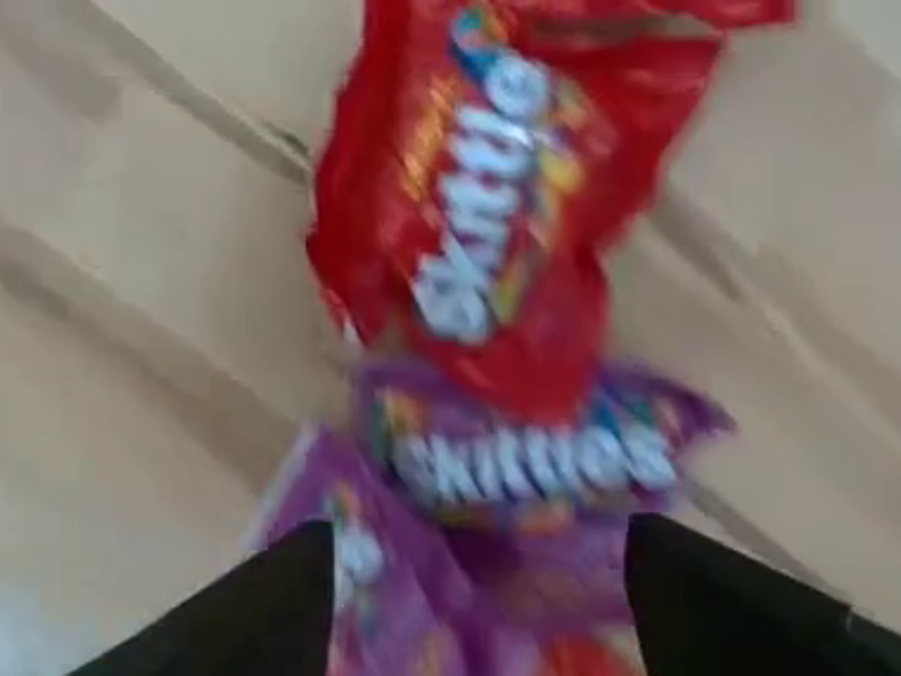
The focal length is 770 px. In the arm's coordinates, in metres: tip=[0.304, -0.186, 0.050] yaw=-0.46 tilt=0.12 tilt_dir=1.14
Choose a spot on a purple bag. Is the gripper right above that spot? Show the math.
Purple bag: pixel (527, 463)
Spot straight below the gripper: (472, 476)
Offset right in the image ≈ 0.011 m
Offset up in the image ≈ 0.003 m
Image right, in the arm's axes = (cos(yaw), sin(yaw)) = (cos(-0.46), sin(-0.46)) = (0.896, -0.444)
Image up, in the arm's axes = (-sin(yaw), cos(yaw)) = (0.444, 0.896)
Move = offset right * image right + offset up * image up = 0.011 * (0.896, -0.444) + 0.003 * (0.444, 0.896) = (0.011, -0.002) m
New position = tip + move = (0.304, -0.186) + (0.011, -0.002) = (0.315, -0.188) m
Length of the move = sqrt(0.011^2 + (-0.002)^2) = 0.011 m
Lined up (within 0.02 m)? 0.011 < 0.02, so yes
